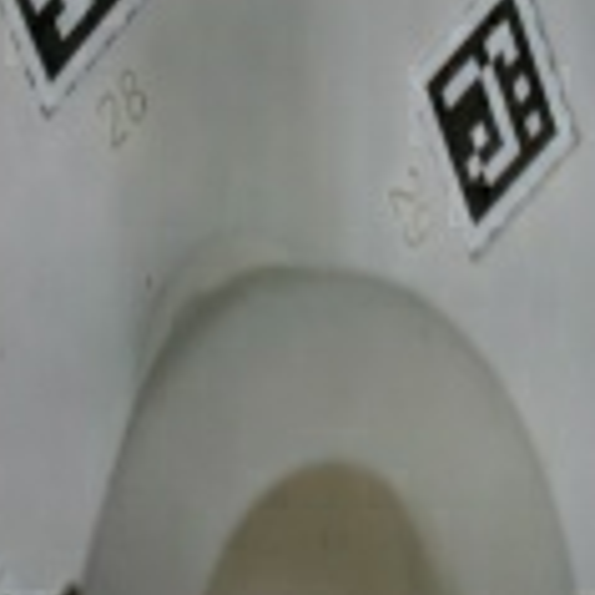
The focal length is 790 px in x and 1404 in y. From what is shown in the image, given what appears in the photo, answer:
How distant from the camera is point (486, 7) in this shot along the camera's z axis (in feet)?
0.495

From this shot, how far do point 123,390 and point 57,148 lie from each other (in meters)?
0.030

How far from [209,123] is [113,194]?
0.020m

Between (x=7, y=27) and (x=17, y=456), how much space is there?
0.155 ft

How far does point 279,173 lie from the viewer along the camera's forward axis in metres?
0.154

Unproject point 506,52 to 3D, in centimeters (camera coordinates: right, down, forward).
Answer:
(3.9, -2.6, 15.2)

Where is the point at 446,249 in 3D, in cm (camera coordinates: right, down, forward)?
(2.9, -0.5, 15.7)

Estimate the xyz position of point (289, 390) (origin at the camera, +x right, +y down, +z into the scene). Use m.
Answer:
(-0.001, 0.005, 0.074)

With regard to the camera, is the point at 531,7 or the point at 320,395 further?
the point at 531,7

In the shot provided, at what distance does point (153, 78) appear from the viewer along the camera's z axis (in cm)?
15.1

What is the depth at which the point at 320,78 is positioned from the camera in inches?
5.98

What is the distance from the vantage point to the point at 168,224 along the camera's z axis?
0.506 feet

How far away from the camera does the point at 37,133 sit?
0.150 meters

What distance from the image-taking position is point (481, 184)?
156 millimetres

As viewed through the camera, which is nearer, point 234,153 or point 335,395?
point 335,395

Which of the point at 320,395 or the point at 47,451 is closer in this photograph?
the point at 320,395

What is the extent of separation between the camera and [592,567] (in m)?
0.167

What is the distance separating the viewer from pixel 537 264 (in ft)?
0.519

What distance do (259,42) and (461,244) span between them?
0.045 metres

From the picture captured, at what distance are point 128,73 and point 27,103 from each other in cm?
1.9
